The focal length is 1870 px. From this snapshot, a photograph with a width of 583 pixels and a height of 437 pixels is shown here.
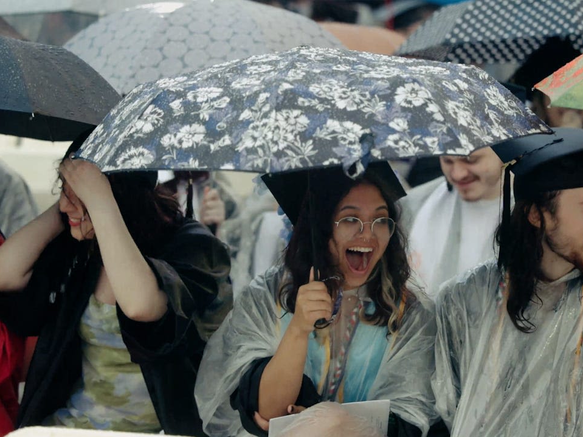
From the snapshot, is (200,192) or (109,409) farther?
(200,192)

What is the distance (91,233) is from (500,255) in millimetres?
1404

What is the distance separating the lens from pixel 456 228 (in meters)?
8.93

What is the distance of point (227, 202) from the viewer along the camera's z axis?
12183 millimetres

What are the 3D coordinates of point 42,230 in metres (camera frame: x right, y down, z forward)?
(-0.88, 0.04, 6.63)

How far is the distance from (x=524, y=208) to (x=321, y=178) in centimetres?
70

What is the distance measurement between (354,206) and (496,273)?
58 cm

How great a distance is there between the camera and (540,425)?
5806 millimetres

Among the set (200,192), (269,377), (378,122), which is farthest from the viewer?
(200,192)

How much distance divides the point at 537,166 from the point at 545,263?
1.17 ft

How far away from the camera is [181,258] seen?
6548 mm

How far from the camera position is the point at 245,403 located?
5938 millimetres

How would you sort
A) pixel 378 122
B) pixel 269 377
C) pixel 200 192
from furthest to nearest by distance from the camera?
pixel 200 192, pixel 269 377, pixel 378 122

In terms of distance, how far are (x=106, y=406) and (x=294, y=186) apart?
1.01 m

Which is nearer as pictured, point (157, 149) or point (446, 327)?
point (157, 149)

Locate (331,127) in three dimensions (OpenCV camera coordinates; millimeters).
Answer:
(96, -221, 4542)

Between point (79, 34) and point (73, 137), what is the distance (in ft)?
9.11

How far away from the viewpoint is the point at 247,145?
4546mm

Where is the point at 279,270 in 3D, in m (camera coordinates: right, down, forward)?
(-0.04, 0.18, 6.35)

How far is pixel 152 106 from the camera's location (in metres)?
4.98

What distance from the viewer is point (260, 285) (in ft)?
20.8

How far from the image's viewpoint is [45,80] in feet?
20.2
